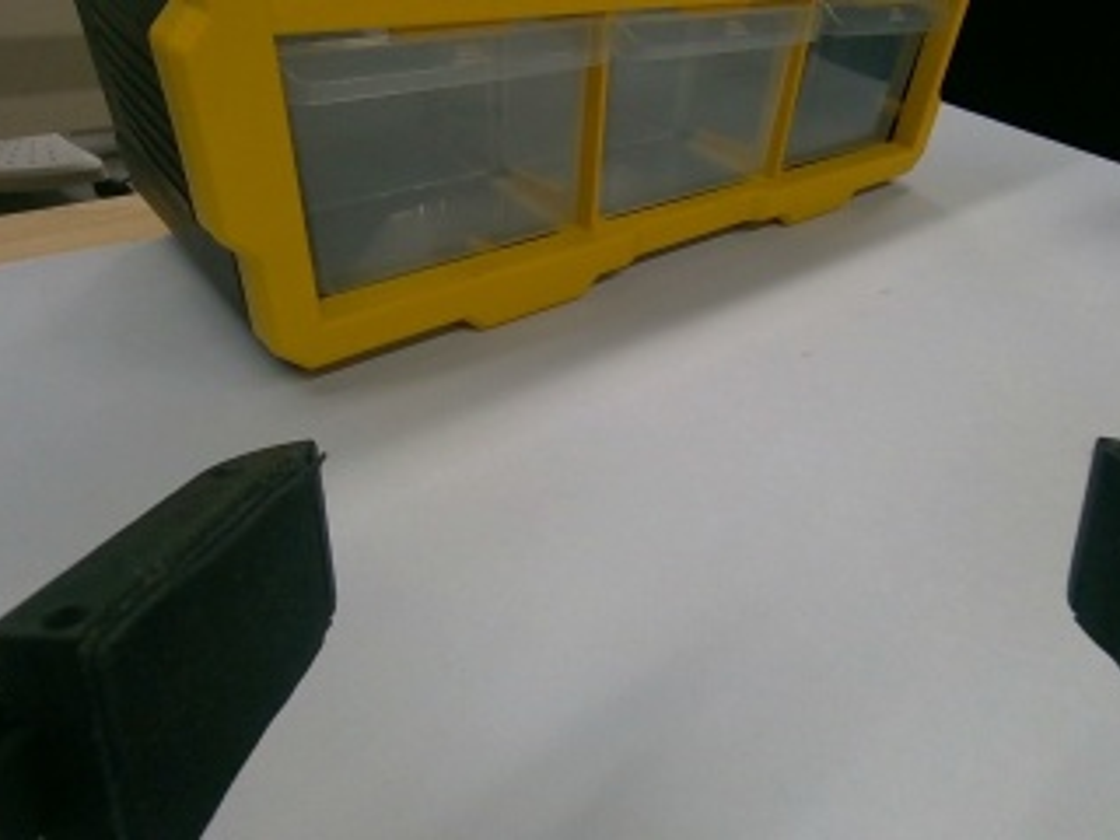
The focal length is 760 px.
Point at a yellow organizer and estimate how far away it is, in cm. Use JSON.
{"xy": [432, 159], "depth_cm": 25.4}
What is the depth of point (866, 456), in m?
0.258
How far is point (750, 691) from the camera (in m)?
0.184
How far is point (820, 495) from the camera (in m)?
0.240
